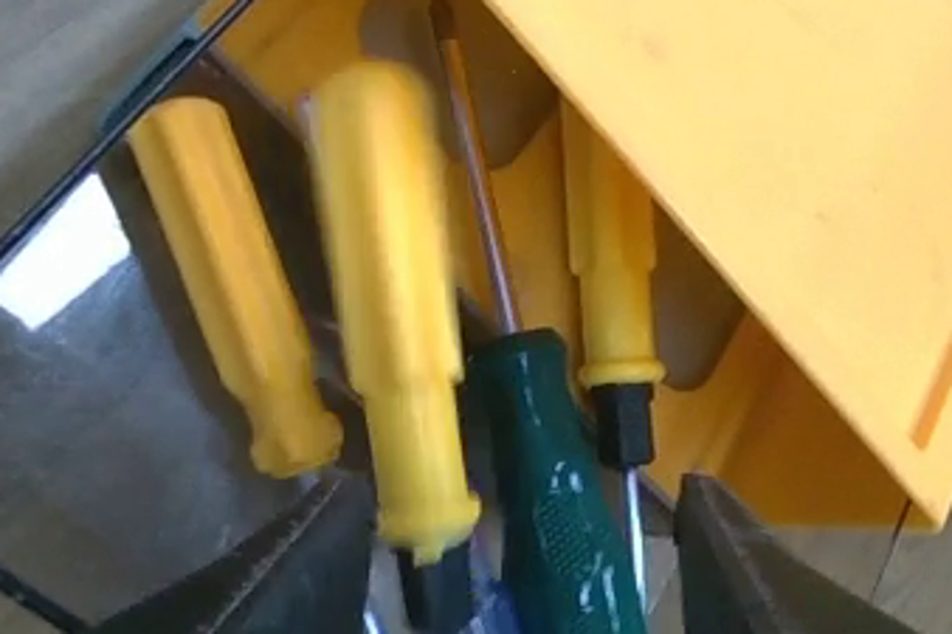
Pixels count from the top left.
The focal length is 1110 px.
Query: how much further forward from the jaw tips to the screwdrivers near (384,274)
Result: About 4.6 cm, forward only.
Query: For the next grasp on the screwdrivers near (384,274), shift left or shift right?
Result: From what I can see, left.
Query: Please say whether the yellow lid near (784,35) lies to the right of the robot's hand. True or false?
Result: True
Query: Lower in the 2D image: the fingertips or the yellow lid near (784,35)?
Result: In the 2D image, the fingertips appear lower than the yellow lid near (784,35).
